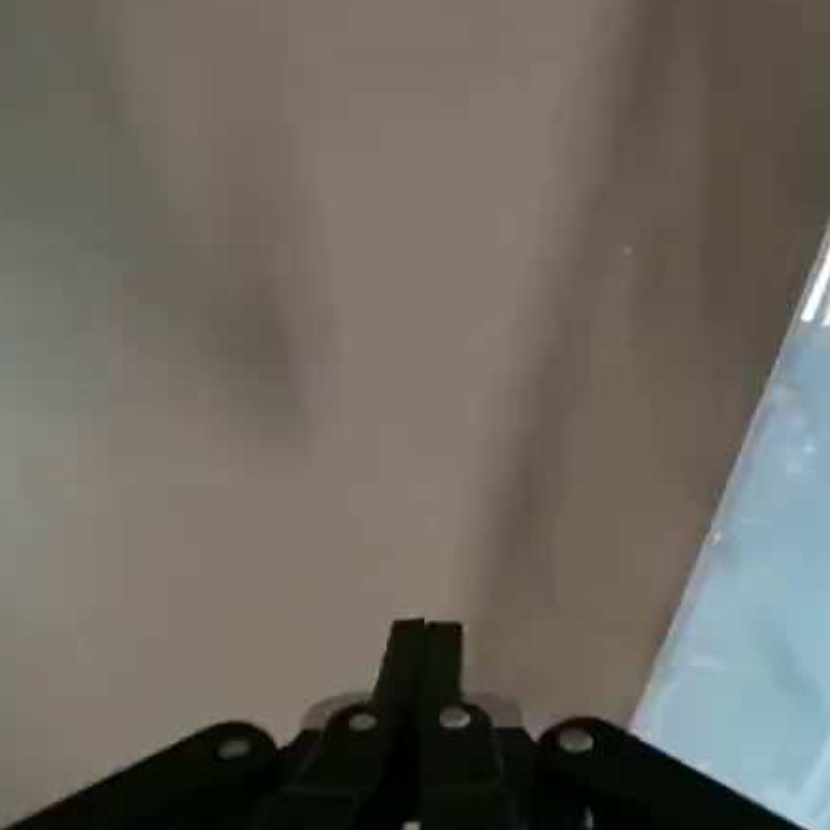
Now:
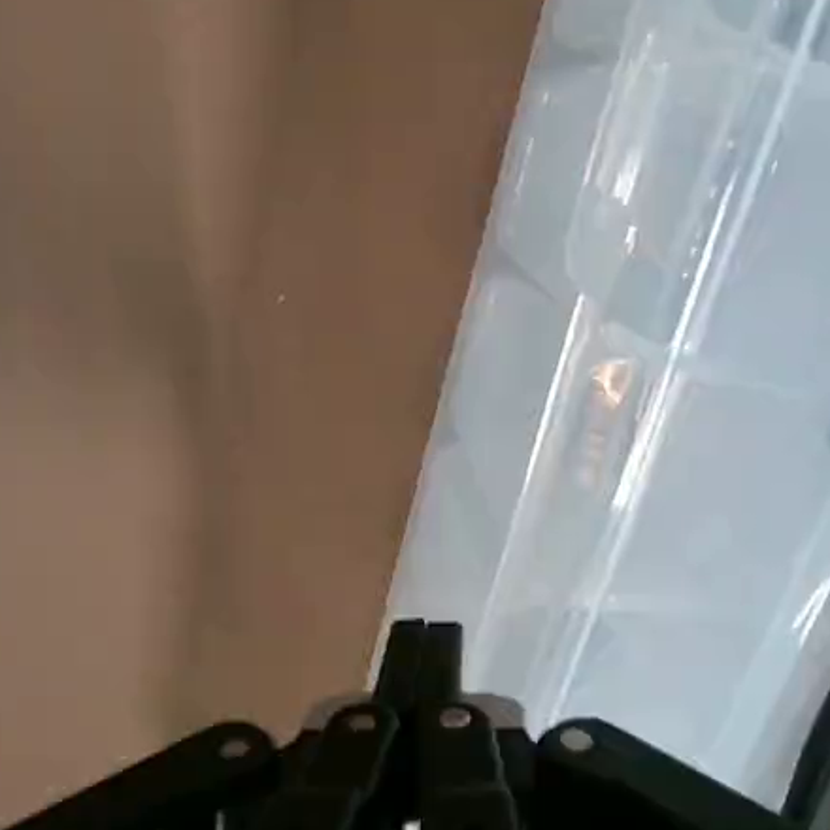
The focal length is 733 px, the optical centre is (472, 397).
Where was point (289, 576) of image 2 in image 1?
[587, 553]
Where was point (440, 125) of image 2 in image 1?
[803, 78]
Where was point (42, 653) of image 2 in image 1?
[350, 613]
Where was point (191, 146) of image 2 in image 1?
[546, 110]
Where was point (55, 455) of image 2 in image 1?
[384, 422]
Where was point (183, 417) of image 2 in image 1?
[506, 388]
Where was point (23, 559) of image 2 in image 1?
[344, 521]
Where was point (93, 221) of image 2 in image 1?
[445, 190]
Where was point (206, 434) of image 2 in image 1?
[526, 406]
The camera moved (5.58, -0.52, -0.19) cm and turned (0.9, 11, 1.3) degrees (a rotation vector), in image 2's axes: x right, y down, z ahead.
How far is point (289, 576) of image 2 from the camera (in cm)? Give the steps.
Match in image 1: (587, 553)
Lens distortion: small
Corrected for the turn = (587, 553) rotated by (-0.9, -11, -1.3) degrees = (449, 562)
Shift in x = 449 - 289 = 160 px
Pixels from centre = 449 - 472 = -23 px
Depth = (focal length * move right - pixels from centre * move ahead) / shift = (733 * 5.58 - (-23) * (-0.19)) / 160 = (4090.14 - 4.37) / 160 = 4085.77 / 160 = 25.5 cm
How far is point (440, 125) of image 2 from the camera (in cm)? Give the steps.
Match in image 1: (803, 78)
Lens distortion: small
Corrected for the turn = (803, 78) rotated by (-0.9, -11, -1.3) degrees = (637, 106)
Shift in x = 637 - 440 = 197 px
Pixels from centre = 637 - 472 = 165 px
Depth = (focal length * move right - pixels from centre * move ahead) / shift = (733 * 5.58 - 165 * (-0.19)) / 197 = (4090.14 - (-31.35)) / 197 = 4121.49 / 197 = 20.9 cm
